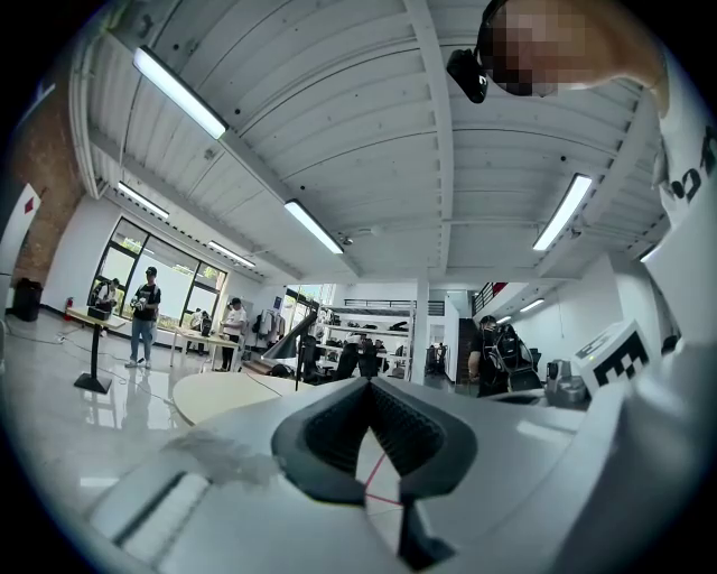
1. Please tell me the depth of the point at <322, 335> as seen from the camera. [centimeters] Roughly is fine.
314 centimeters.
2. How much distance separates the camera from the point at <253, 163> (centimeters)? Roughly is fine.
116 centimeters.
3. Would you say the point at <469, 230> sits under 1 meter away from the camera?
No.
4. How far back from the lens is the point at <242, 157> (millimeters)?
1043 millimeters.
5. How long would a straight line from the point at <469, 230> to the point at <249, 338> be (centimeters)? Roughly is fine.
506 centimeters.
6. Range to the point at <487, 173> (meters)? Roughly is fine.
1.06 meters.
